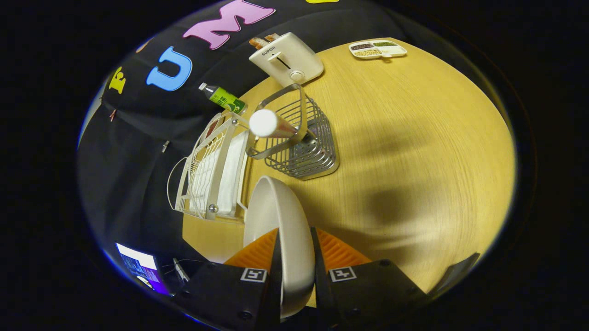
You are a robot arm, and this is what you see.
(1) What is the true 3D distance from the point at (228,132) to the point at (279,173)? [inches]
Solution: 5.6
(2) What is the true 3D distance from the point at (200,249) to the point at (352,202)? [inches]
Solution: 21.5
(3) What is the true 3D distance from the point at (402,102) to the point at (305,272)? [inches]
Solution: 10.1
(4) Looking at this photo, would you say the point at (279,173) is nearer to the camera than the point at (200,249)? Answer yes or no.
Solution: Yes.
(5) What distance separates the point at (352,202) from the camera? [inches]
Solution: 6.5
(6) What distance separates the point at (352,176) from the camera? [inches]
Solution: 7.0
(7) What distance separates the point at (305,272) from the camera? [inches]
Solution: 2.8
